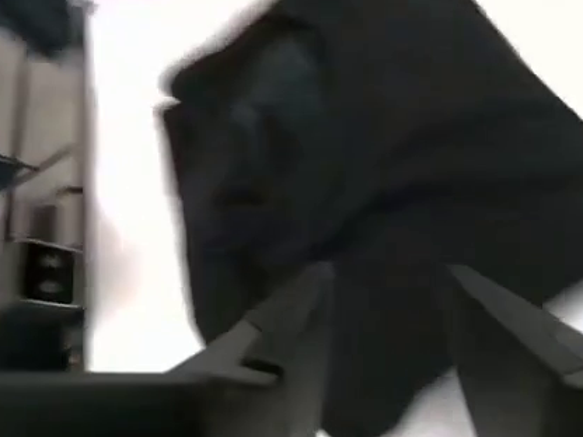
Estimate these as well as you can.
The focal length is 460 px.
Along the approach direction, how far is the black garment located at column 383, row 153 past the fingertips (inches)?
about 4.7 in
